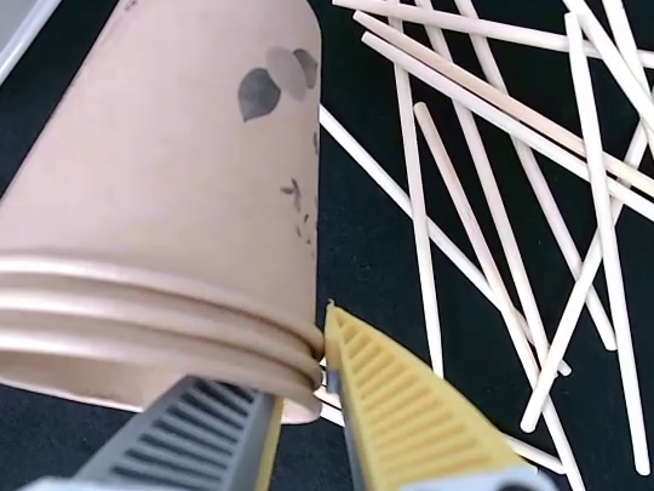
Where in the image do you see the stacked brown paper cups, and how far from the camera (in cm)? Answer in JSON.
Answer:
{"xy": [167, 182], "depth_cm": 10.7}

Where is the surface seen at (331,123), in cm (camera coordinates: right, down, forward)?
(0.2, -5.2, 23.1)

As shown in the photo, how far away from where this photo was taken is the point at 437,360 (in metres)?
0.23

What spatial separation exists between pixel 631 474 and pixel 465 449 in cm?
19.7

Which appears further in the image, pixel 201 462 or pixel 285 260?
pixel 285 260

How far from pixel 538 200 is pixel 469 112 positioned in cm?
4.7

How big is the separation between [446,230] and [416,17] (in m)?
0.09

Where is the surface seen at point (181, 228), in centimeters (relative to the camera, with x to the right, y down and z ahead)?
(-2.7, -0.3, 10.3)

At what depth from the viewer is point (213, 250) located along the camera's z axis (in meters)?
0.10

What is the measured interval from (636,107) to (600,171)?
26 mm

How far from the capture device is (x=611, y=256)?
21.3cm

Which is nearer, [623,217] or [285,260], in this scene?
[285,260]

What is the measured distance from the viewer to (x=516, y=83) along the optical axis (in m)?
0.22

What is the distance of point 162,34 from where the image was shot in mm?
127

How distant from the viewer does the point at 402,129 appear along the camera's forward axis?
225 millimetres

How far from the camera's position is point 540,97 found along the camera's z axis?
0.22 m

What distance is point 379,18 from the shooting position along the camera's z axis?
222 mm

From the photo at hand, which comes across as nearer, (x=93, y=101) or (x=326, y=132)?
(x=93, y=101)
